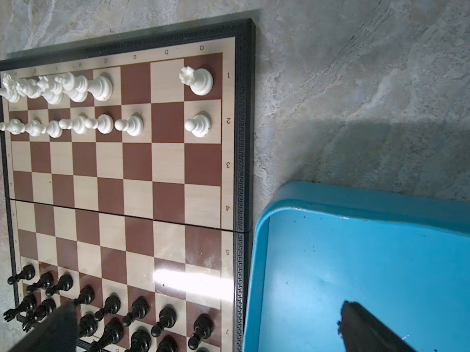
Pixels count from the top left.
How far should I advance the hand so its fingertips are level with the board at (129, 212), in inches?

5.5

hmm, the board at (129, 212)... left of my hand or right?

left

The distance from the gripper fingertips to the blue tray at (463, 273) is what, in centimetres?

17.2

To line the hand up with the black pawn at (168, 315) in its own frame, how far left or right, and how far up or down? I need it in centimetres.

left: 3.1, then down: 12.4

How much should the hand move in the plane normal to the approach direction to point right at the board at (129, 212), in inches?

left: 2.7, then down: 2.3

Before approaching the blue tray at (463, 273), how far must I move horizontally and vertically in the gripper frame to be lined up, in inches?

right: 6.2, then down: 1.6

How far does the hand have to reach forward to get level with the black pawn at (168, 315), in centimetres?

9.0

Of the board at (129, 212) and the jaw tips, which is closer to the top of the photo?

the board at (129, 212)

